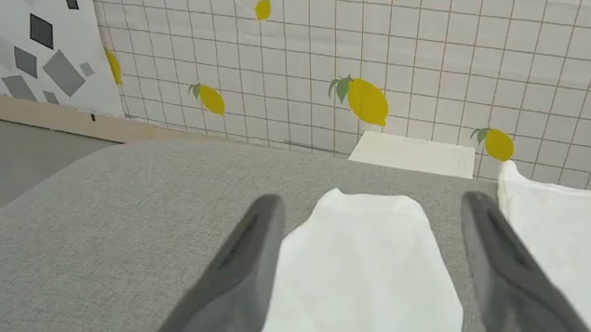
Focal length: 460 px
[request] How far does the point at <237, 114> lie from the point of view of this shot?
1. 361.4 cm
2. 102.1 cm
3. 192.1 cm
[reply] 2
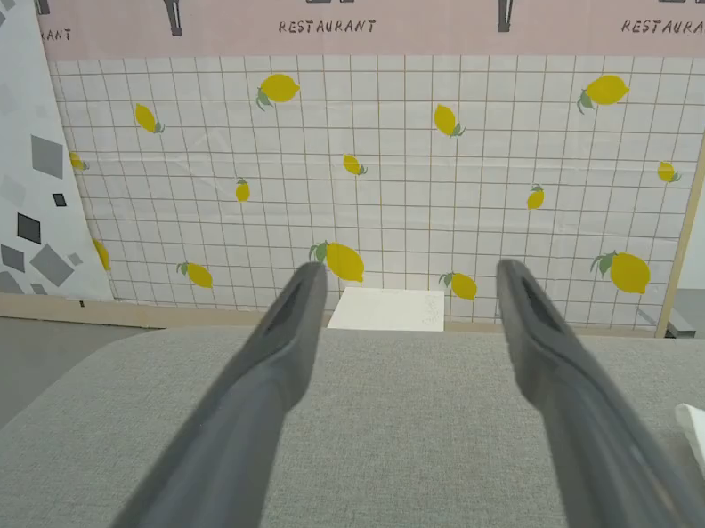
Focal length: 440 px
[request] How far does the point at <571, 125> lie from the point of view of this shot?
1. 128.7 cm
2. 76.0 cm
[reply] 2
